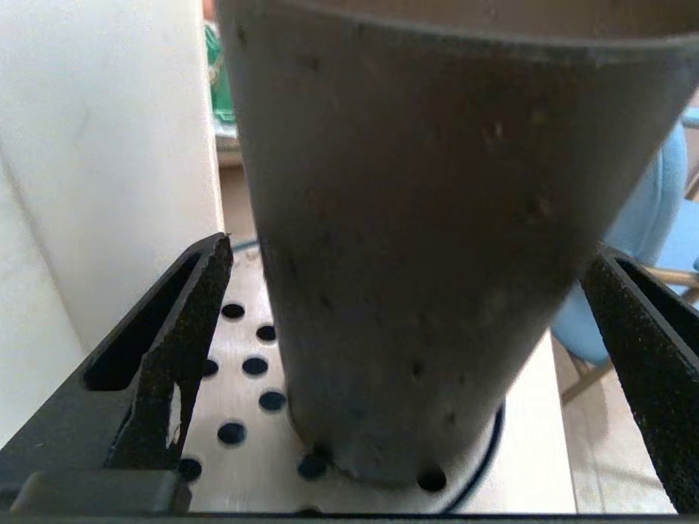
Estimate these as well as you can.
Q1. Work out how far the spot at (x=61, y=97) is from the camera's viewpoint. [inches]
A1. Looks like 3.7 inches.

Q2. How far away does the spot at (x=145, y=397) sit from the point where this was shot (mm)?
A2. Close to 81 millimeters.

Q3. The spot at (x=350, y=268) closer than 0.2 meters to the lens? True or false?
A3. True.

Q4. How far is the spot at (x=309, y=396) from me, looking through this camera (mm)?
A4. About 114 millimeters from the camera.

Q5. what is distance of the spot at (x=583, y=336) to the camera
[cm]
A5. Approximately 76.3 centimeters.

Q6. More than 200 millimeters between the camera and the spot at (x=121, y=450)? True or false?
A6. False.

